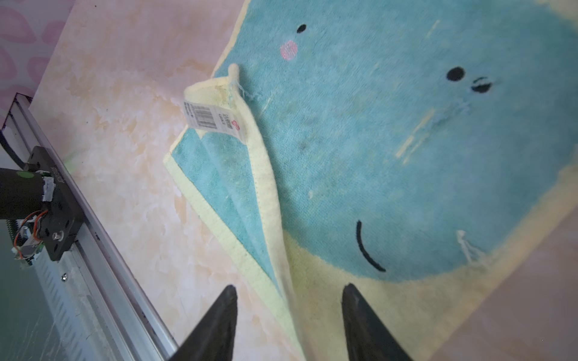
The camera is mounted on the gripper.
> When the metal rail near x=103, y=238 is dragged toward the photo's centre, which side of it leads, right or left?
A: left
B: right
B
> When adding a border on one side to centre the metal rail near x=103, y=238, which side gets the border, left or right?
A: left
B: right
A
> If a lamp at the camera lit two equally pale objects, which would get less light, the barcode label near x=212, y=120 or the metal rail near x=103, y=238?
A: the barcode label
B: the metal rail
B
